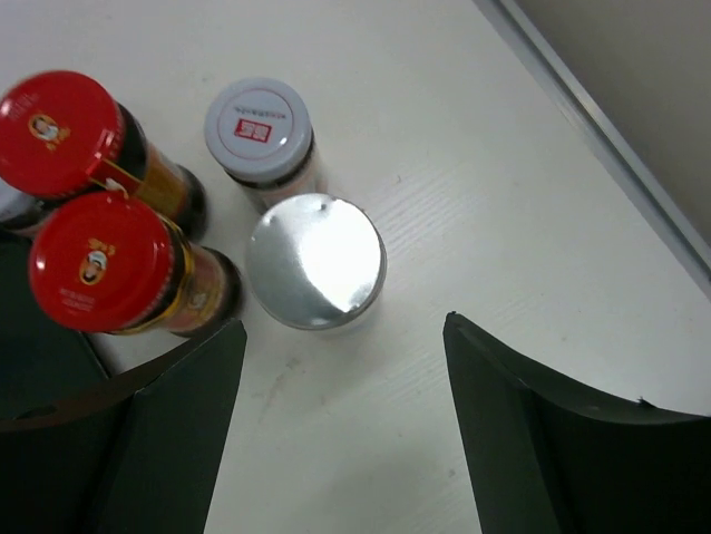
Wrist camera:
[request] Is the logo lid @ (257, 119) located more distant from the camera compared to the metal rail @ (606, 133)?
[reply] No
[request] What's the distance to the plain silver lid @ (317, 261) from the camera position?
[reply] Approx. 18.8 cm
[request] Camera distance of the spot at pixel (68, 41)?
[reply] Approx. 37.9 cm
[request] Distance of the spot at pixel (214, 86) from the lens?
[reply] Approx. 36.5 cm
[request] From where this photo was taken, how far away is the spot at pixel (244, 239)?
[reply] Approx. 33.9 cm
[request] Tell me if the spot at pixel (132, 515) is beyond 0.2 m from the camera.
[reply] No
